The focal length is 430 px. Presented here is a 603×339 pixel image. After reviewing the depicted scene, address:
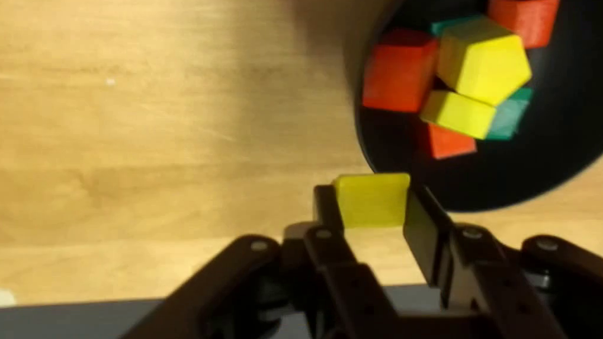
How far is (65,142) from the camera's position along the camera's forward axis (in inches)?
11.99

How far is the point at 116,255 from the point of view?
36.7 centimetres

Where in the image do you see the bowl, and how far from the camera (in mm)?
[600,95], 270 mm

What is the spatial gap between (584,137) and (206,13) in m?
0.249

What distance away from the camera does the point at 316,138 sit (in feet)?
1.051

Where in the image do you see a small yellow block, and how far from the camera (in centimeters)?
(372,200), 16.0 centimeters

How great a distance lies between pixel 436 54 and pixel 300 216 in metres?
0.169

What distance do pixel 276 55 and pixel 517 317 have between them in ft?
0.761

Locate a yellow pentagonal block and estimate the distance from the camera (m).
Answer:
(491, 68), 0.226 m

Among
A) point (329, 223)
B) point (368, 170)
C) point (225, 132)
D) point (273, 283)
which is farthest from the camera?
point (368, 170)

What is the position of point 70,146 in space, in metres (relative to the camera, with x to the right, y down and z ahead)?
(-0.163, -0.016, 0.307)

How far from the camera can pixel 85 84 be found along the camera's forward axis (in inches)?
11.14

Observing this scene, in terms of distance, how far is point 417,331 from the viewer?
0.089 meters

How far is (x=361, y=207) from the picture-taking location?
0.160 metres

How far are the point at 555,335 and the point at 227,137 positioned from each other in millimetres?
261

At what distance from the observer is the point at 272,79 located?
293 millimetres

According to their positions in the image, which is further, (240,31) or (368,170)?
(368,170)

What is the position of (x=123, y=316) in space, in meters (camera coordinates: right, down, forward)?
(-0.170, 0.140, 0.412)

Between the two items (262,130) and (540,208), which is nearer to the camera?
(262,130)

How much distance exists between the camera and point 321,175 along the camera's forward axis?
33.9 centimetres
